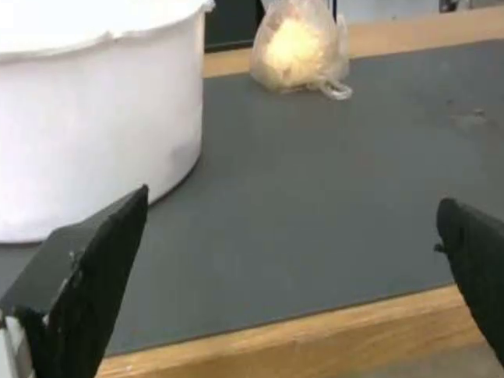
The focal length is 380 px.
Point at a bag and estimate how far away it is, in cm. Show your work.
Position in the image: (300, 50)
Edges: (255, 35), (347, 48)
Span in the image = √((347 − 255)² + (48 − 35)²) = 93 px
Physical span ≈ 10.5 cm
Depth = focal length × physical span / span in the image = 380 × 10.5 / 93 = 42.9 cm
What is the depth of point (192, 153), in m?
0.283
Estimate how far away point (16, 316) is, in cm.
7.5
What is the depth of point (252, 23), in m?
0.652
